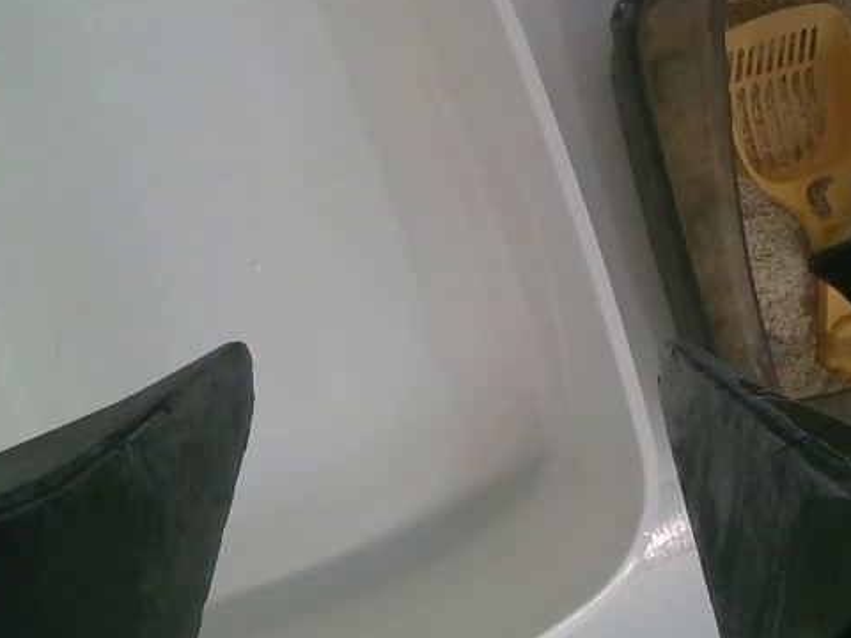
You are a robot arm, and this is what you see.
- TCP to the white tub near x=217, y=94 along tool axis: 25.5 centimetres
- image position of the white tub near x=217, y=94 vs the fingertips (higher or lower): higher
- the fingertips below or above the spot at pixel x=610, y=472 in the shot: above
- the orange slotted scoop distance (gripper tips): 41.1 centimetres
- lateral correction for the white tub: left
